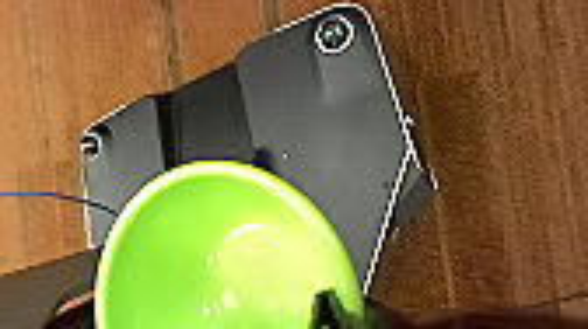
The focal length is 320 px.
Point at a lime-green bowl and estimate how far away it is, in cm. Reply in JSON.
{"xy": [222, 253], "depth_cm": 17.9}
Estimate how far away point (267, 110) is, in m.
0.498
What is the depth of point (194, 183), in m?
0.156
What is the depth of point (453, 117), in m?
0.658
